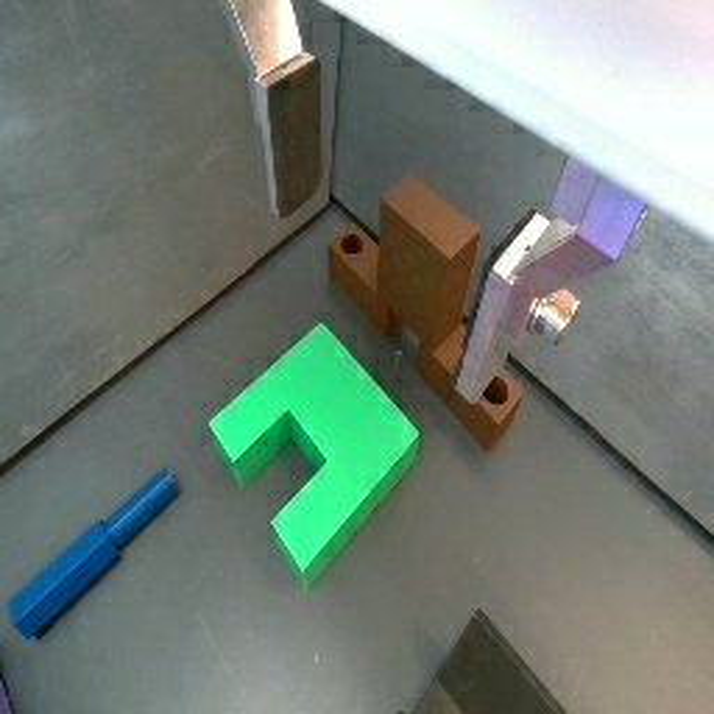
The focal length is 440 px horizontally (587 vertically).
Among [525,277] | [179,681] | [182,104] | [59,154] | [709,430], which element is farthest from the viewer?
[182,104]

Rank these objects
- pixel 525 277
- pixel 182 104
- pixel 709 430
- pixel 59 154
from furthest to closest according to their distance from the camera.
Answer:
pixel 182 104, pixel 59 154, pixel 709 430, pixel 525 277

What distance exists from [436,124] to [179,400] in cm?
27.4

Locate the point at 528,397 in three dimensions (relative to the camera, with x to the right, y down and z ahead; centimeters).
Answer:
(13.9, 2.2, 33.7)

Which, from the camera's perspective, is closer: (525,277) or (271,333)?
(525,277)

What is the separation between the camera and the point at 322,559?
0.264 metres

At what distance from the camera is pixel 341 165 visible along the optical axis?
0.428 meters

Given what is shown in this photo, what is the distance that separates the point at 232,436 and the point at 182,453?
53 millimetres

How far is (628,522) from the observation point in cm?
29.1

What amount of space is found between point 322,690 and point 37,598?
16.7 cm

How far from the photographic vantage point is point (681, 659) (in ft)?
0.834

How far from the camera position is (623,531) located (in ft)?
0.949

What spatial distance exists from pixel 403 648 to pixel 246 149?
1.041ft

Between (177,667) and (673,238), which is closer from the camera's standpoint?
(177,667)

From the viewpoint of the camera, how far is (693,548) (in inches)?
11.18

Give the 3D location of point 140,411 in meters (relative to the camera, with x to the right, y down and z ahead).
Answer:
(-0.157, 0.029, 0.328)

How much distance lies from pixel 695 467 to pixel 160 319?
39.3 centimetres

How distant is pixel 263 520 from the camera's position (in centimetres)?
29.1

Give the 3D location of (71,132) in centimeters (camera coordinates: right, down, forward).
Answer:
(-19.7, -12.1, 30.7)

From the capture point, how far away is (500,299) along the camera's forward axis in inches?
4.48

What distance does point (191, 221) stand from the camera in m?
0.358

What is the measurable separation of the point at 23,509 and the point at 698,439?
17.76 inches

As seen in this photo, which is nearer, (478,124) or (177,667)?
(177,667)
